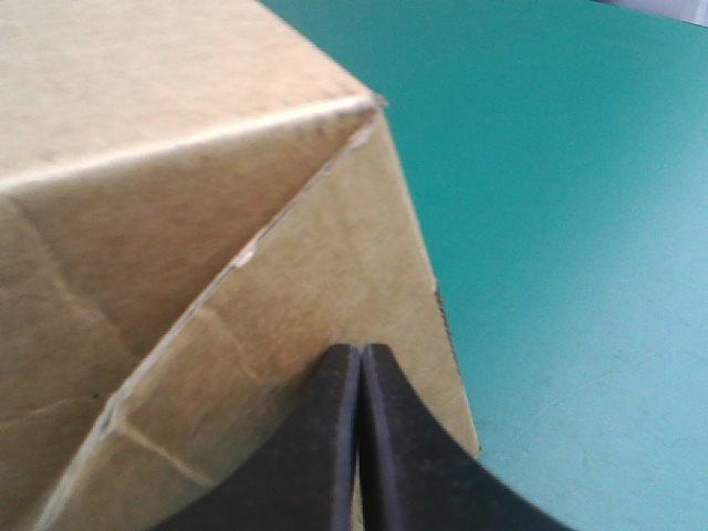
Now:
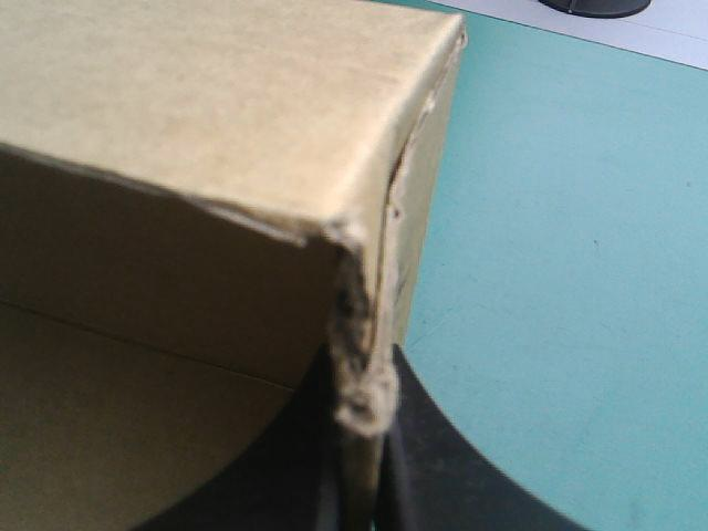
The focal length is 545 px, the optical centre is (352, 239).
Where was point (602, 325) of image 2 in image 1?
out of view
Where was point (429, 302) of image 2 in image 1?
[633, 335]
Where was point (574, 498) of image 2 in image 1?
out of view
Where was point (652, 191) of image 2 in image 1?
out of view
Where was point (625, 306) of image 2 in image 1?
out of view
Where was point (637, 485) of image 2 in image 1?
out of view
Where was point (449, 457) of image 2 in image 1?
on the gripper
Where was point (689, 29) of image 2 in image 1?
out of view
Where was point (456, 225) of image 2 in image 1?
[684, 259]
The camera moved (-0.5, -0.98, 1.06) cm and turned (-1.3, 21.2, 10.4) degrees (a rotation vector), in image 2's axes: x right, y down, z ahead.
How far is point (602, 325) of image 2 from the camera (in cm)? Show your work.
In image 1: out of view, so can't triangulate
Depth by eye ≈ 28.9 cm
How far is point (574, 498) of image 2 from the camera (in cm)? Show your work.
In image 1: out of view, so can't triangulate
Depth by eye ≈ 23.6 cm
